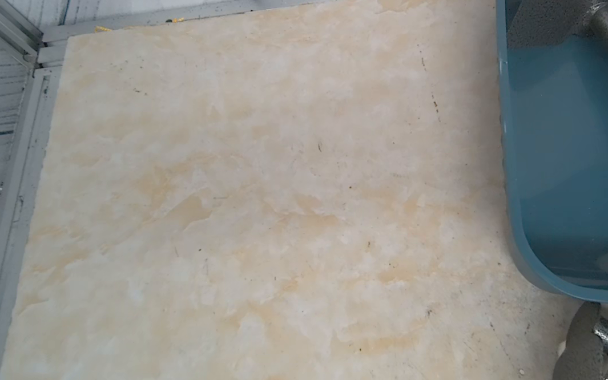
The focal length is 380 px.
I'd like to know how much farther the point at (445, 52) is than the storage box near (594, 156) from where the camera is.
1. 7.9 cm
2. 13.0 cm

1. 7.9 cm

I'd like to know how much farther the point at (30, 312) is than the point at (554, 218) from where the camera is.
1. 8.9 cm
2. 13.1 cm

1. 8.9 cm

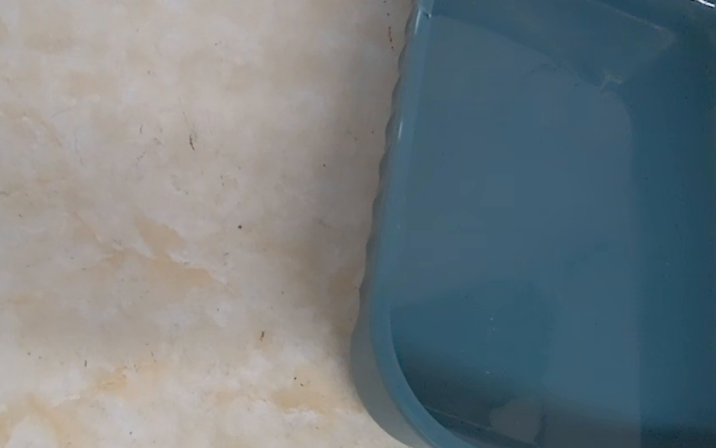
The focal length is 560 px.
I'd like to know how much farther the teal box near (651, 214) is than the point at (137, 190) from where the camera is.
1. 10.6 cm
2. 18.4 cm

1. 10.6 cm

I'd like to know how much farther the point at (614, 50) is than the point at (245, 269) from where the camera is.
1. 28.3 cm
2. 14.2 cm

2. 14.2 cm

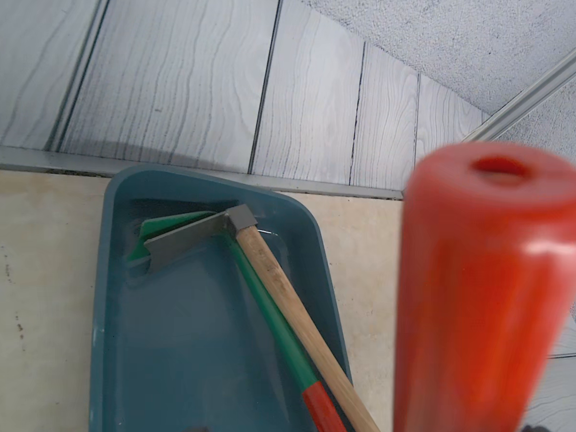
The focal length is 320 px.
I'd like to know how much farther the point at (436, 82) is than the wooden-handled hoe near (309, 326) from where the camera is.
1. 8.3 cm
2. 15.5 cm

2. 15.5 cm

I'd like to know how much farther the point at (409, 102) is than the point at (334, 393) from where the camera is.
1. 19.9 cm
2. 28.5 cm

1. 19.9 cm

